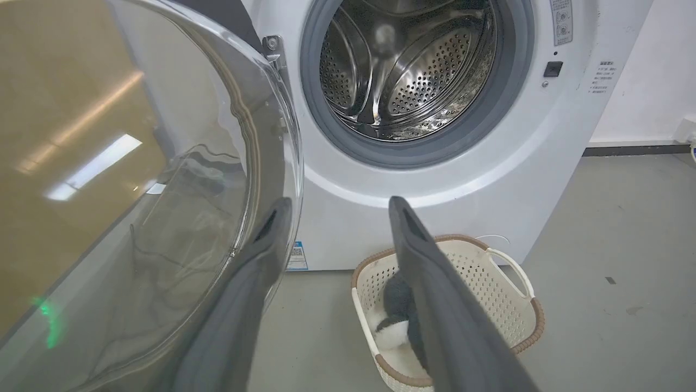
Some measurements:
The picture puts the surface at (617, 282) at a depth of 24.0 inches.
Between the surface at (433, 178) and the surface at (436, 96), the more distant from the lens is the surface at (436, 96).
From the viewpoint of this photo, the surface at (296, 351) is 21.7 inches away.
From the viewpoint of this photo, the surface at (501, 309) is 20.1 inches away.
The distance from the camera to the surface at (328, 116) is 17.3 inches.
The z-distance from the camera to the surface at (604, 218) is 30.5 inches.
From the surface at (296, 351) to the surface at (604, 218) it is 37.5 inches.
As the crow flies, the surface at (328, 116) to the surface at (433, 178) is 9.1 inches.
